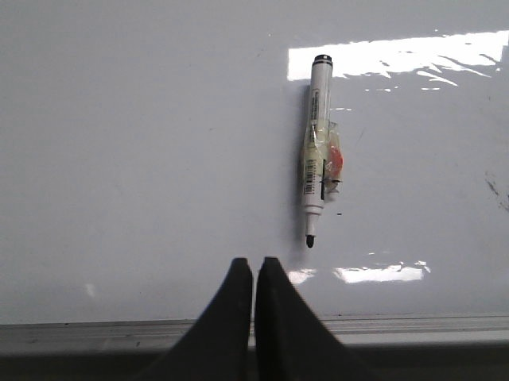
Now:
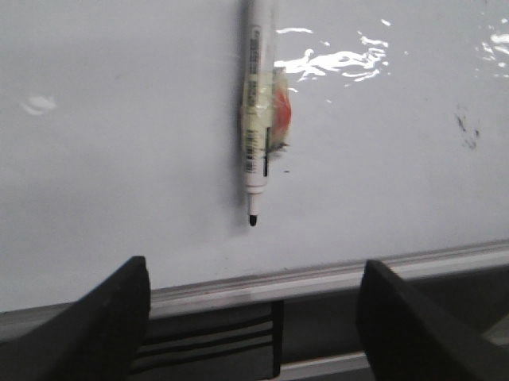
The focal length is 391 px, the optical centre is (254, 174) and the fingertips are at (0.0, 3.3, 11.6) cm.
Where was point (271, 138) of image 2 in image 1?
[327, 172]
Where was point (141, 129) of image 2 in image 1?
[221, 166]
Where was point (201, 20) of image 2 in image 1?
[275, 94]
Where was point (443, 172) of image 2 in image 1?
[485, 230]
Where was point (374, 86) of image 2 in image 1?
[411, 152]
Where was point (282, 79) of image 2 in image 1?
[335, 134]
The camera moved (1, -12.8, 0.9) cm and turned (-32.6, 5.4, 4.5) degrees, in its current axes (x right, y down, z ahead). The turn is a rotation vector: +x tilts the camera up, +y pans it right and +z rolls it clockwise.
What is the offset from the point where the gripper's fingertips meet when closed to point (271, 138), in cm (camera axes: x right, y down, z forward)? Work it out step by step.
Same point in image 1: (327, 172)
Lens distortion: small
With the camera's turn undone = (327, 172) rotated by (32.6, -5.4, -4.5) degrees = (288, -83)
Shift in y = -83 - 138 = -221 px
Pixels from centre = -83 - 174 = -257 px
Depth = (focal length * move down - pixels from centre * move ahead) / shift = (391 * (-12.8) - (-257) * 0.9) / (-221) = (-5004.8 - (-231.3)) / (-221) = -4773.5 / (-221) = 21.6 cm
Right of the camera = (x - centre x) * depth / focal length = (271 - 254) * 21.6 / 391 = 0.9 cm
Down from the camera = (y - centre y) * depth / focal length = (138 - 174) * 21.6 / 391 = -2.0 cm
From the fingertips = (right, down, depth) - fingertips = (0.9, -2.0, 21.6) - (0.0, 3.3, 11.6) = (0.9, -5.3, 10.0) cm
Would closing now pinch that exact spot? no
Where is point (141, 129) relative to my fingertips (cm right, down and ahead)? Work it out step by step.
Same point in image 1: (221, 166)
Lens distortion: small
With the camera's turn undone = (221, 166) rotated by (32.6, -5.4, -4.5) degrees = (161, -84)
Shift in y = -84 - 129 = -213 px
Pixels from centre = -84 - 174 = -258 px
Depth = (focal length * move down - pixels from centre * move ahead) / shift = (391 * (-12.8) - (-258) * 0.9) / (-213) = (-5004.8 - (-232.2)) / (-213) = -4772.6 / (-213) = 22.4 cm
Right of the camera = (x - centre x) * depth / focal length = (141 - 254) * 22.4 / 391 = -6.5 cm
Down from the camera = (y - centre y) * depth / focal length = (129 - 174) * 22.4 / 391 = -2.6 cm
From the fingertips = (right, down, depth) - fingertips = (-6.5, -2.6, 22.4) - (0.0, 3.3, 11.6) = (-6.5, -5.9, 10.8) cm
Would closing now pinch that exact spot? no
